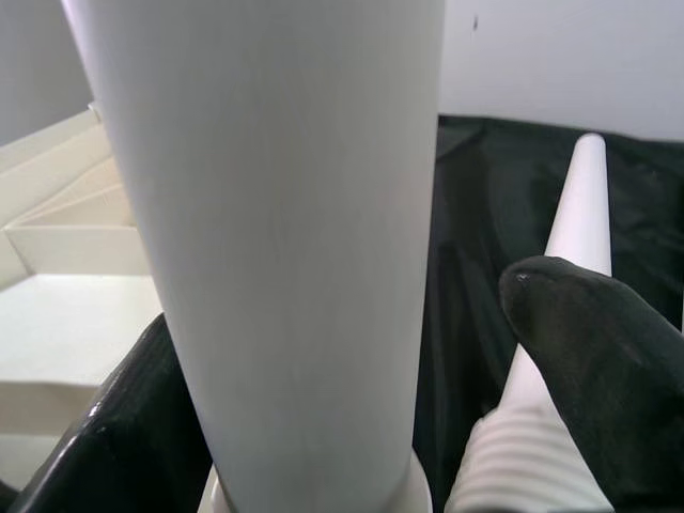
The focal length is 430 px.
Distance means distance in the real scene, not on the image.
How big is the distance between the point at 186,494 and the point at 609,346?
0.216 ft

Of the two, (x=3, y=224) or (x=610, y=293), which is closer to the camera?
(x=610, y=293)

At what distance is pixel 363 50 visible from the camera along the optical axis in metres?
0.051

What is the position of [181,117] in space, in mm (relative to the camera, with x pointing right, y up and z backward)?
(-20, 17, -53)

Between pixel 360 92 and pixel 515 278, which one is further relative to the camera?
pixel 515 278

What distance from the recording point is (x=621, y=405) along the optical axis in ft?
0.205

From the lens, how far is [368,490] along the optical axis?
0.068 metres

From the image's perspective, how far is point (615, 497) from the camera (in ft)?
0.219

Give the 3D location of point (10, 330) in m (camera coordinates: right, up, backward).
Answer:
(-0.182, -0.043, -0.235)

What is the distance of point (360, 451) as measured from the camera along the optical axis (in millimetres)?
64

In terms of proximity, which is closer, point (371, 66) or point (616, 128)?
point (371, 66)

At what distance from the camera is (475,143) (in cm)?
50.7

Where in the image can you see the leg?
(278, 214)

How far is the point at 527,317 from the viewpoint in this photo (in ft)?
0.293

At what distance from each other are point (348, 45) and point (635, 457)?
0.068 metres

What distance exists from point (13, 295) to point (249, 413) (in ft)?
0.927

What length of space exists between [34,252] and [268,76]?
0.329 metres

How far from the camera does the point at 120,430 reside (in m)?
0.056
